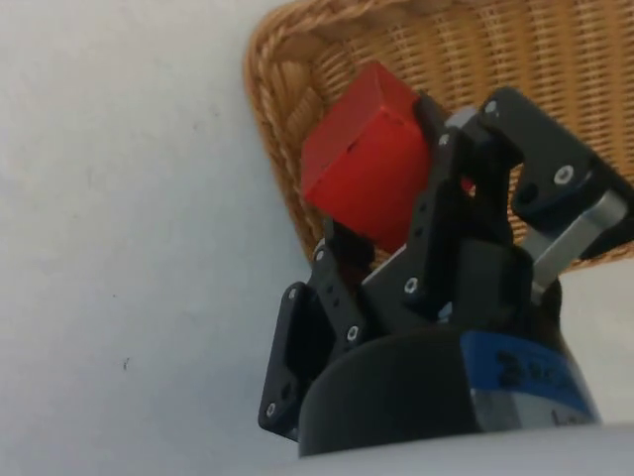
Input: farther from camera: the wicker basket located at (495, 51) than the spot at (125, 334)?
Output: No.
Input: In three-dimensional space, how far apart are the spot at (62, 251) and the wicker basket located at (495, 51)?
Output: 32.2 cm.
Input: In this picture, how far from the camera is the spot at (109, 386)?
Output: 51.7 cm.
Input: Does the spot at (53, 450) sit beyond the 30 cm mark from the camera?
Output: Yes.
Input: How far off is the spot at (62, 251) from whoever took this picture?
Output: 44.0 cm.
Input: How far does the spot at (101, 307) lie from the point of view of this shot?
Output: 46.9 cm.
